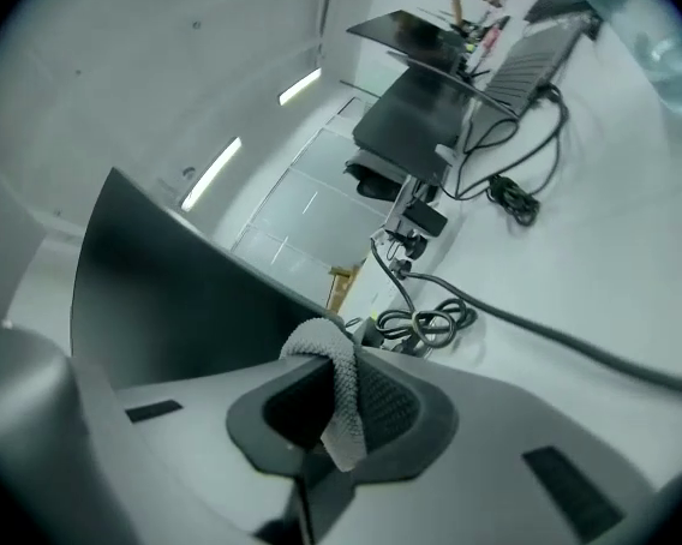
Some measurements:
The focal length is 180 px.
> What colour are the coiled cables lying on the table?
The coiled cables are black.
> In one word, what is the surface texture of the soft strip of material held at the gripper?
Bumpy
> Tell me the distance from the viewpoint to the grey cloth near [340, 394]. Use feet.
0.3
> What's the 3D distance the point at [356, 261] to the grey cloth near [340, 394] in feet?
8.9
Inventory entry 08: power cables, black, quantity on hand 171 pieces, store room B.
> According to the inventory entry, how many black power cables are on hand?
There are 171 pieces on hand.
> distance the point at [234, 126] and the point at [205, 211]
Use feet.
5.3
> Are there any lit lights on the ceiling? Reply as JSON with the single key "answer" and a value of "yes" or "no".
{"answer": "yes"}
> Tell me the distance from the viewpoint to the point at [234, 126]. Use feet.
8.0
